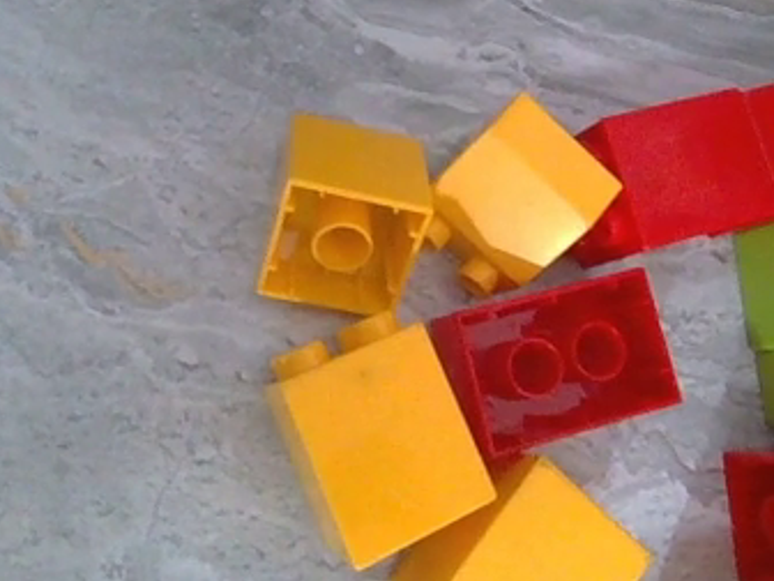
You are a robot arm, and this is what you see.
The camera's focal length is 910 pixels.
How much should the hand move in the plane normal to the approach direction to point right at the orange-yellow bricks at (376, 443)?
left by 0.1 in, down by 1.9 in
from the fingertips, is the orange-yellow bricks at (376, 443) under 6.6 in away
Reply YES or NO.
YES
